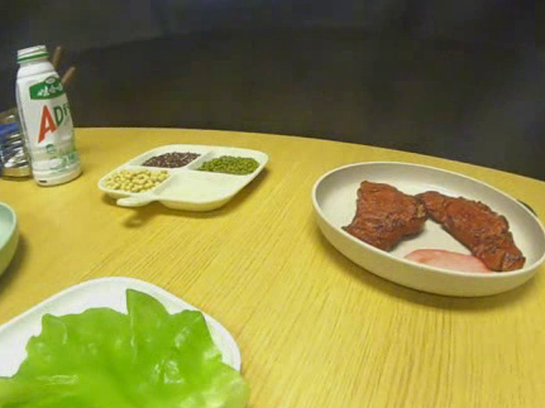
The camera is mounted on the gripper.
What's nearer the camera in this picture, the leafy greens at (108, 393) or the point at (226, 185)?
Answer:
The leafy greens at (108, 393)
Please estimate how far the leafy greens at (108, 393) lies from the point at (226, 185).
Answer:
~12.4 inches
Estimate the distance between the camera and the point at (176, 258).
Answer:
~12.6 inches
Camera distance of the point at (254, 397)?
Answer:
~7.2 inches
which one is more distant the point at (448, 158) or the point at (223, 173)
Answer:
The point at (448, 158)
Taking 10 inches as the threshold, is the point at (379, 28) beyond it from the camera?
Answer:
Yes
